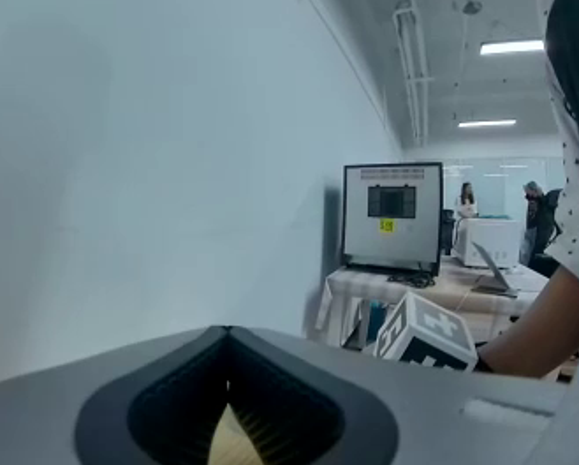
How far away from the viewer does pixel [146, 169] sit? (Unit: centimeters) A rough figure will do. Format: JSON
=> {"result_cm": 44}
distance camera pixel [65, 233]
(Unit: centimeters) A rough figure will do. Format: JSON
=> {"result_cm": 32}
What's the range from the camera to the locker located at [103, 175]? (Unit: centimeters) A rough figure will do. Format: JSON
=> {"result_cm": null}
